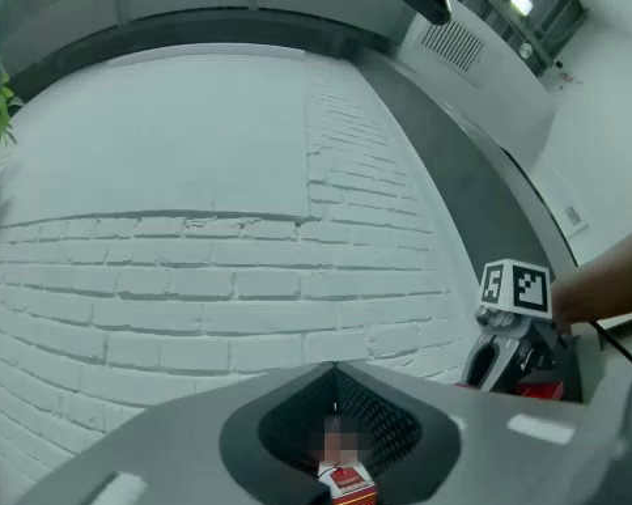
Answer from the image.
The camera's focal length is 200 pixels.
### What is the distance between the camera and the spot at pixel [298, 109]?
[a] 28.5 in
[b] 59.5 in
a

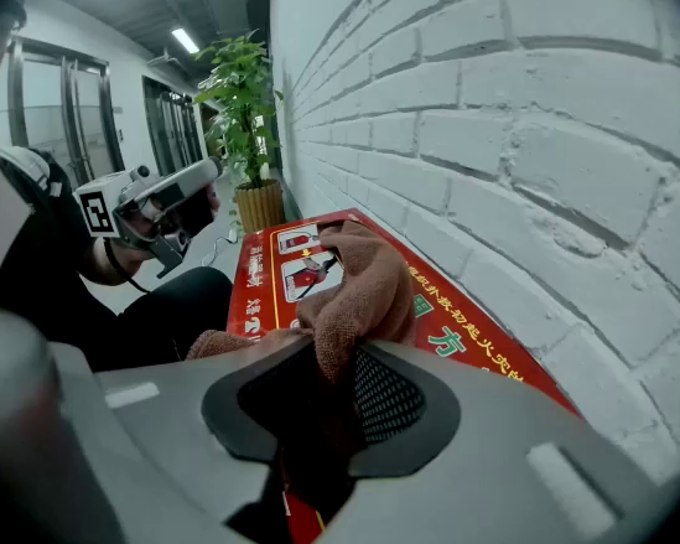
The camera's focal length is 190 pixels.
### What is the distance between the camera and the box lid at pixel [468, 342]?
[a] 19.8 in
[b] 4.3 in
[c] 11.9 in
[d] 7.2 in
b

